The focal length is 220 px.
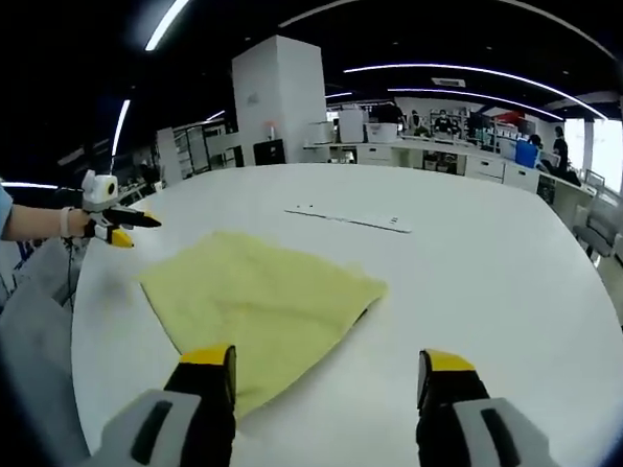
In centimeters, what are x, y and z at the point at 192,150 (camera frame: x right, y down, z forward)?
(-336.6, -236.6, 529.8)

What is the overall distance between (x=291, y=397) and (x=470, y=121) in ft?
18.502

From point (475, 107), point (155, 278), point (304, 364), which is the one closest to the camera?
point (304, 364)

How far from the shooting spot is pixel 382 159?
6.795 feet

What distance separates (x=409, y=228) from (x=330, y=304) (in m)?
0.229

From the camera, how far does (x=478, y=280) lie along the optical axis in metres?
0.220

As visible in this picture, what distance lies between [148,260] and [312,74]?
10.380ft

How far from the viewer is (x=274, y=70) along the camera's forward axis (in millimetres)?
2178

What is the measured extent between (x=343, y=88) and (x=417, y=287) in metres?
6.293

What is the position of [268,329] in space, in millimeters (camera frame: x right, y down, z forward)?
(-44, 96, 203)

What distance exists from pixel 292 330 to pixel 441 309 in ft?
0.518

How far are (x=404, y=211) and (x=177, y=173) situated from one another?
651.5 cm

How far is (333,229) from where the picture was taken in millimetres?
400

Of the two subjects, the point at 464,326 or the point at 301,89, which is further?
the point at 301,89

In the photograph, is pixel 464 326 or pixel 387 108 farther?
pixel 387 108

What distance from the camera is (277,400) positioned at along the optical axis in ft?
0.442

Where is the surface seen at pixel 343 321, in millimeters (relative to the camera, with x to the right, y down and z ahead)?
(30, 84, 197)

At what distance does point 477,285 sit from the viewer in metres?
0.212

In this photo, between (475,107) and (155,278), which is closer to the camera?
(155,278)

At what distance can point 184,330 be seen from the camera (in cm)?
20.7

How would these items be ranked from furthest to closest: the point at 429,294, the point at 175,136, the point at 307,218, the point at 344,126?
1. the point at 175,136
2. the point at 344,126
3. the point at 307,218
4. the point at 429,294

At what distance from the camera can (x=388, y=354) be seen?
0.163 meters

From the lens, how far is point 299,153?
8.946 feet
